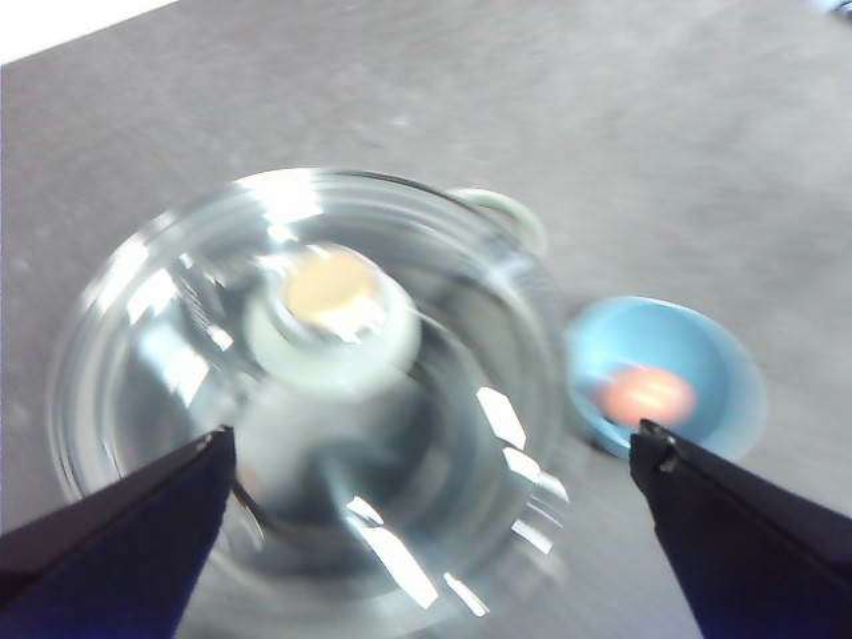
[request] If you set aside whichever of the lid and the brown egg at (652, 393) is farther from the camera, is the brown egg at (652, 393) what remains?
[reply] No.
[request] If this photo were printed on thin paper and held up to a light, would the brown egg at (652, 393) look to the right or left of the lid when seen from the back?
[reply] Left.
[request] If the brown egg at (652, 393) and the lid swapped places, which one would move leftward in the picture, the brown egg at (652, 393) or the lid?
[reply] The brown egg.
